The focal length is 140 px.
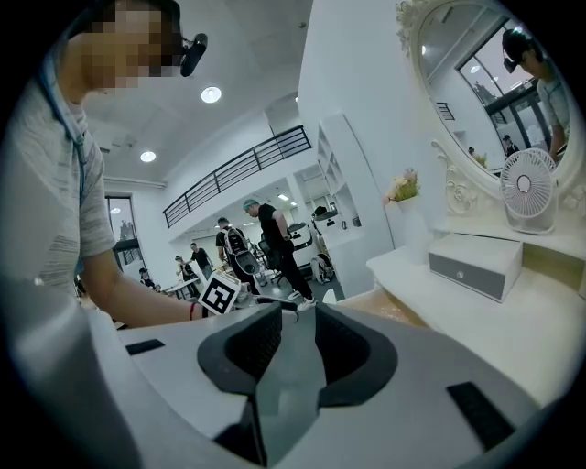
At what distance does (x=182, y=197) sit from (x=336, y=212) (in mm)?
5259

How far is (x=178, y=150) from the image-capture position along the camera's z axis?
3.64 meters

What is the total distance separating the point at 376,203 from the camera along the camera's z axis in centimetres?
109.3

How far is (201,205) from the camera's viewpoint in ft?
13.20

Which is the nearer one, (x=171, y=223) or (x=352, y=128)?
(x=352, y=128)

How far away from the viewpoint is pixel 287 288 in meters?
2.58

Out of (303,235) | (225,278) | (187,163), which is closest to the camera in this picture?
(225,278)

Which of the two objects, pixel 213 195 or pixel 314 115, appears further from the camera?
pixel 213 195

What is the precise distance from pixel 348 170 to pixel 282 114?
402.6cm

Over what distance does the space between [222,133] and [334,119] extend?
4.49 metres

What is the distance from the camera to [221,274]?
9.84 inches

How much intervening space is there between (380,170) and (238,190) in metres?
3.72

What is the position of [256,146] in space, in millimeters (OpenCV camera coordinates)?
(-1106, -2571, 3541)

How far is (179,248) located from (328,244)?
5965mm

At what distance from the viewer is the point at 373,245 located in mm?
1160

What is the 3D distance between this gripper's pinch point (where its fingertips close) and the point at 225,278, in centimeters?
18.5

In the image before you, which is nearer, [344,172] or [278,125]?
[344,172]

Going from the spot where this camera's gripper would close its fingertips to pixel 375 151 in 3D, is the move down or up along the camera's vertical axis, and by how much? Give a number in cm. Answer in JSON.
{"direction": "up", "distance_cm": 66.9}

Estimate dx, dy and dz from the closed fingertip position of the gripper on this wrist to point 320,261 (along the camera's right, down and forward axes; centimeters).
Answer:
(44.8, 40.6, 218.5)

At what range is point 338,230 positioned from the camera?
204.6cm

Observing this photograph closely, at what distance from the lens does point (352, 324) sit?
0.218 feet

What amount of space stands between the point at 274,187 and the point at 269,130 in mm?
1783

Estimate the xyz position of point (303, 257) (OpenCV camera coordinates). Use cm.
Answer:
(17.9, 48.6, 283.2)

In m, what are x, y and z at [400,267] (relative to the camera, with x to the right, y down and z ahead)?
(0.403, 0.124, 0.445)

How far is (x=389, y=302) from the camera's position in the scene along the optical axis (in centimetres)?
46.0

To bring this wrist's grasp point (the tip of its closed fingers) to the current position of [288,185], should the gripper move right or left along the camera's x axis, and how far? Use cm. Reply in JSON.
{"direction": "left", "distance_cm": 15.1}

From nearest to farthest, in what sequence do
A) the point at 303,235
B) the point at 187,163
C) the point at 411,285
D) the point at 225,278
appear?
the point at 225,278 → the point at 411,285 → the point at 303,235 → the point at 187,163
